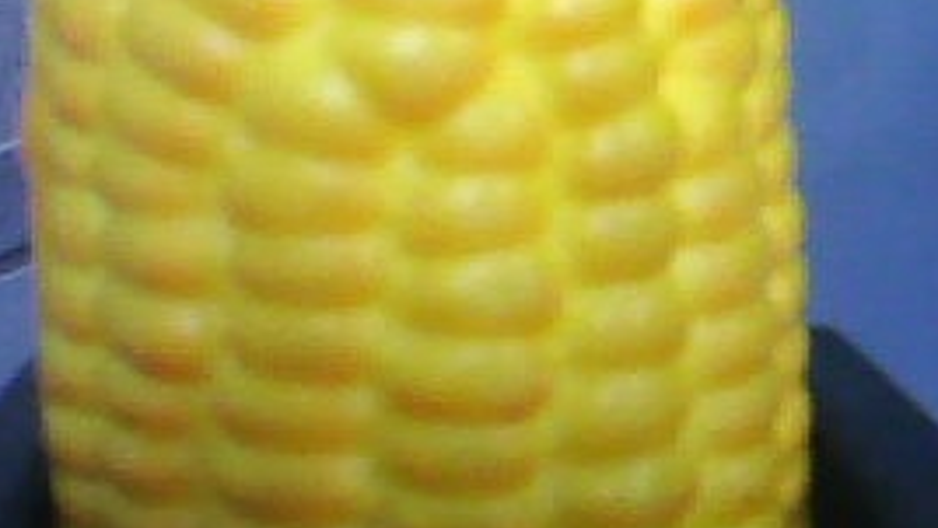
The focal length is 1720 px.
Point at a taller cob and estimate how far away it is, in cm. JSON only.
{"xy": [418, 225], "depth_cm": 8.6}
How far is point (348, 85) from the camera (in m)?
0.09
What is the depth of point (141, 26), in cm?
9.0
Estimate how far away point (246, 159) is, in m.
0.09
